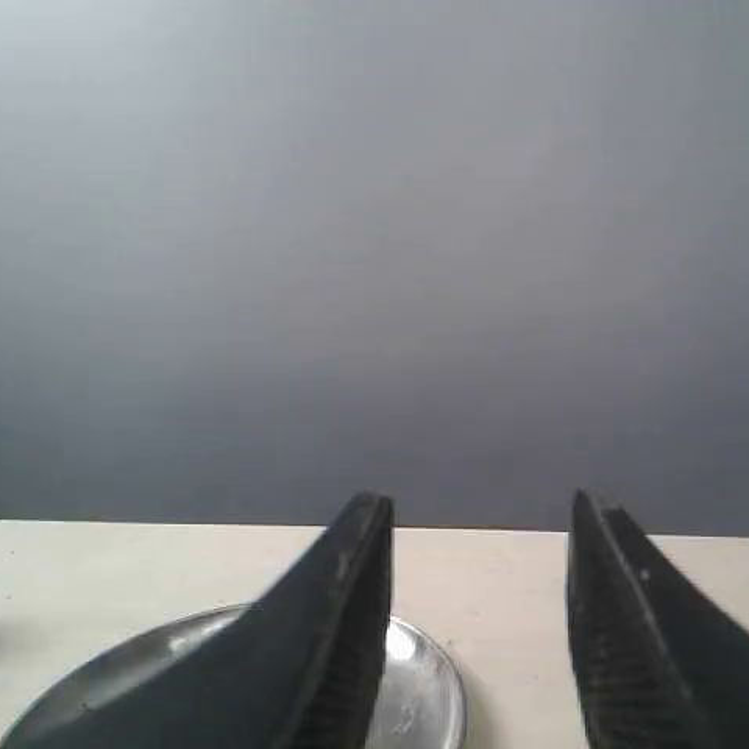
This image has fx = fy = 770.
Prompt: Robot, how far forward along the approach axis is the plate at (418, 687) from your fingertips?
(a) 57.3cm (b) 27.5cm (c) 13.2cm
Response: b

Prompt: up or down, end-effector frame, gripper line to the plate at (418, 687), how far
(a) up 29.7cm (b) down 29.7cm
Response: b

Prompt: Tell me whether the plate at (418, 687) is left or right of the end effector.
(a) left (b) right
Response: a

